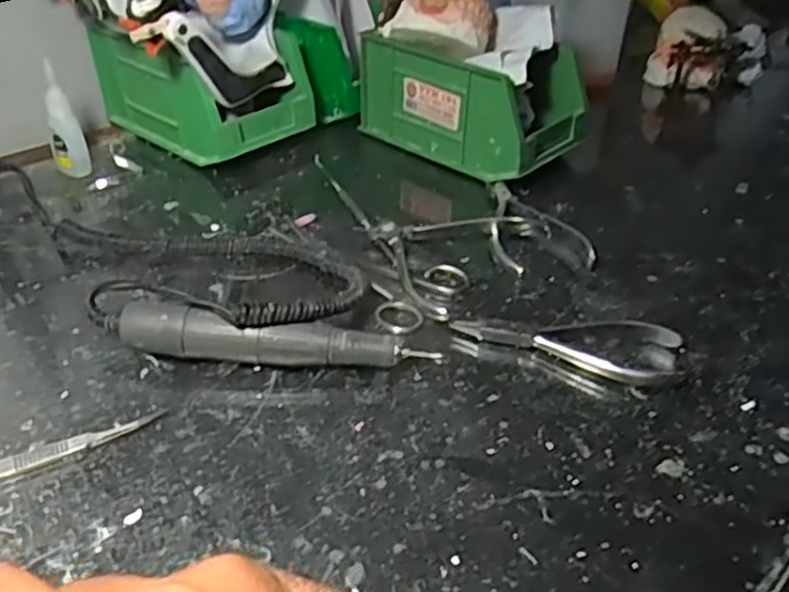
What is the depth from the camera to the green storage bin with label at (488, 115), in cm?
60.6
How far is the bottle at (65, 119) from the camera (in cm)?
55.1
